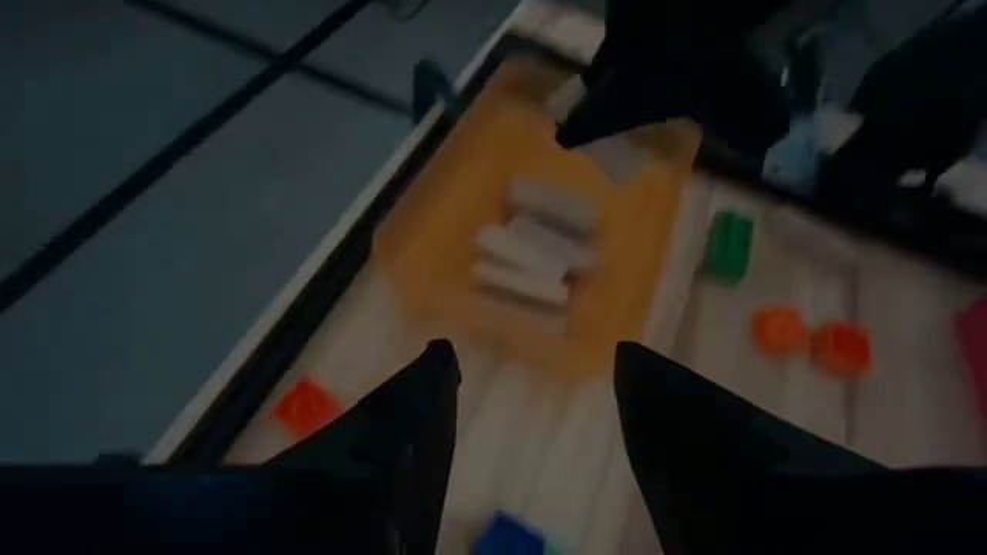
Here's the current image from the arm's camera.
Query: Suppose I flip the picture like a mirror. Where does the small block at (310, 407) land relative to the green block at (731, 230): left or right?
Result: right
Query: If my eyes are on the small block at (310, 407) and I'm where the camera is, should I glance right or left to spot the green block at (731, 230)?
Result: right
